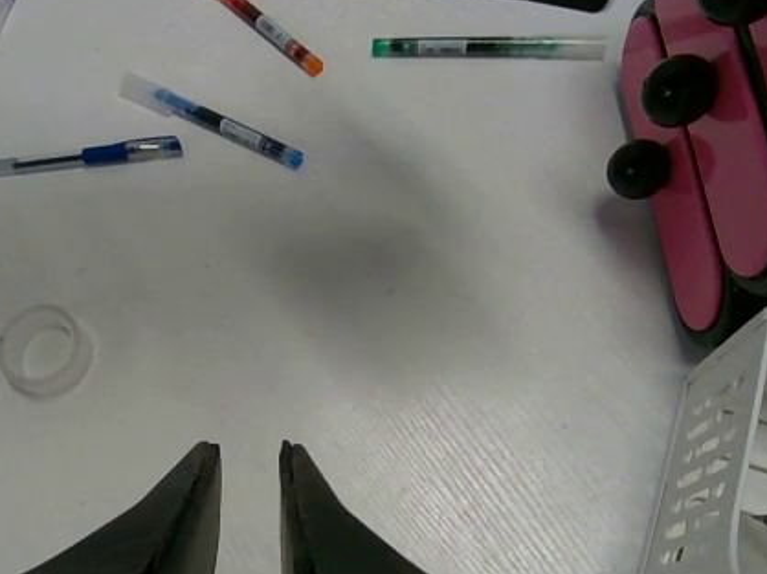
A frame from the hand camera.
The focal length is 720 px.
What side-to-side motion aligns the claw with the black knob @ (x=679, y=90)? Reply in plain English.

Centering the tool tip on the black knob @ (x=679, y=90) calls for a sideways translation of 0.179 m to the right.

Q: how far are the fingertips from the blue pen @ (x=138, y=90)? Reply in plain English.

Right now, the blue pen @ (x=138, y=90) is 0.404 m from the gripper tips.

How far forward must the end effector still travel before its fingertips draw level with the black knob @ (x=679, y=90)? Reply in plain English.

The forward distance from the fingertips along the approach axis to the black knob @ (x=679, y=90) is 0.212 m.

